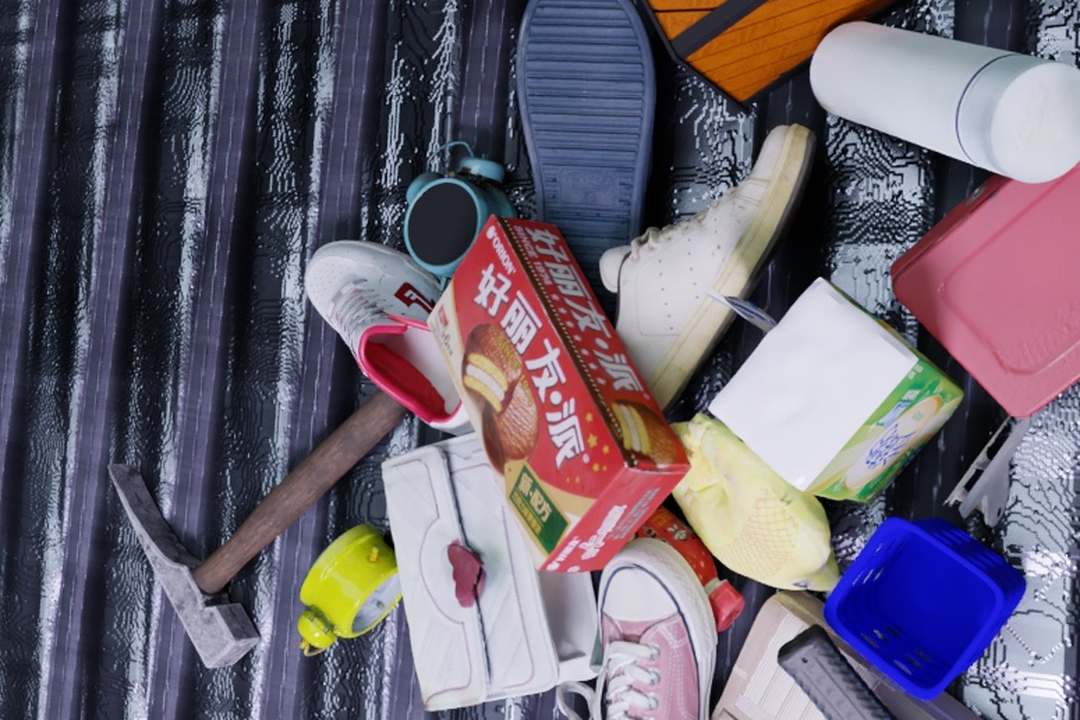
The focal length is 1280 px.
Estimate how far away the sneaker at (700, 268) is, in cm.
90.1
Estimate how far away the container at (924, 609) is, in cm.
80.3
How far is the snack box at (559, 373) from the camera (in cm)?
88.7
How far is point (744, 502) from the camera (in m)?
0.816
